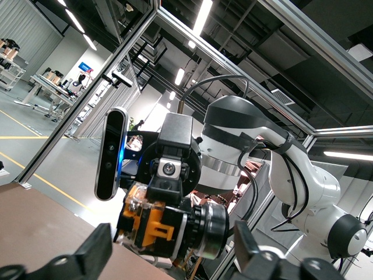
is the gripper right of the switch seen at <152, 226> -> yes
